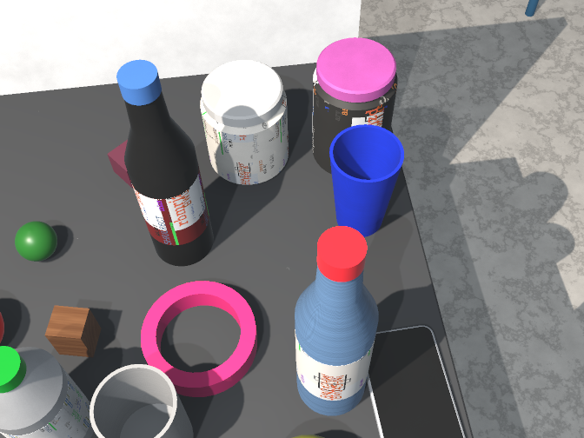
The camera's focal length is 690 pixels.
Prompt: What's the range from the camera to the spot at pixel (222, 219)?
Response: Looks like 70.6 centimetres.

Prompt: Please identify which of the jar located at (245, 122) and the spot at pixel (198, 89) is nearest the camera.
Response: It's the jar located at (245, 122).

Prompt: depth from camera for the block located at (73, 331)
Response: 59.3 centimetres from the camera.

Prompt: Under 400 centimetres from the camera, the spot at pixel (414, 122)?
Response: Yep

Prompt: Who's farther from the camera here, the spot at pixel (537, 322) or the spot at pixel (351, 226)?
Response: The spot at pixel (537, 322), by depth.

